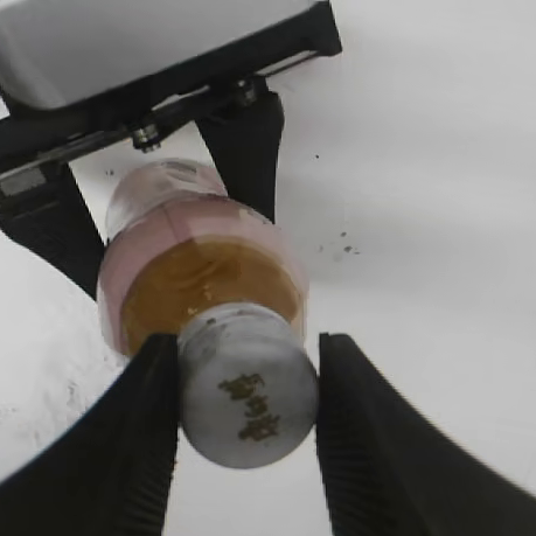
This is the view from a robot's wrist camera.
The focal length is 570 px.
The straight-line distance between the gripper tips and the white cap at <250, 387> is 0.4 inches.
